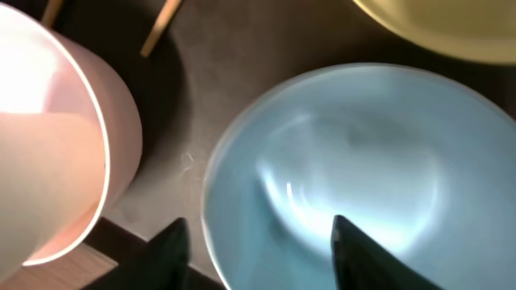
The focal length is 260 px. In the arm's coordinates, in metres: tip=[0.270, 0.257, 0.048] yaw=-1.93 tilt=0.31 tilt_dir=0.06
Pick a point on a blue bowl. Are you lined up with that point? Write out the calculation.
Blue bowl: at (372, 143)
Where the gripper would land: (264, 205)
Offset right in the picture ≈ 0.052 m
Offset up in the picture ≈ 0.030 m
Picture right, in the arm's axes = (cos(yaw), sin(yaw)) = (cos(-1.93), sin(-1.93)) = (-0.352, -0.936)
Picture up, in the arm's axes = (-sin(yaw), cos(yaw)) = (0.936, -0.352)
Move = offset right · picture right + offset up · picture up = 0.052 · (-0.352, -0.936) + 0.030 · (0.936, -0.352) = (0.010, -0.059) m
New position = tip + move = (0.270, 0.257) + (0.010, -0.059) = (0.280, 0.198) m
Length of the move = √(0.010² + (-0.059)²) = 0.060 m
Lined up (within 0.02 m)? 0.060 ≥ 0.02, so no
